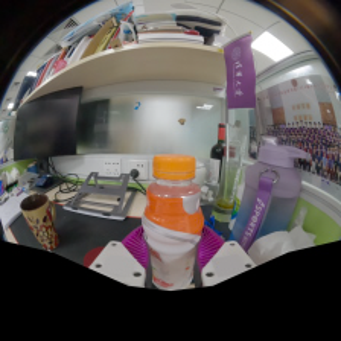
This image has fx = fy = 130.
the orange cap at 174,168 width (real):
1.7 cm
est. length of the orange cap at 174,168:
3.2 cm
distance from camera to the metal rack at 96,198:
42.6 cm
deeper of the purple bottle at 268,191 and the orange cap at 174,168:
The purple bottle
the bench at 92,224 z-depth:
27.6 cm
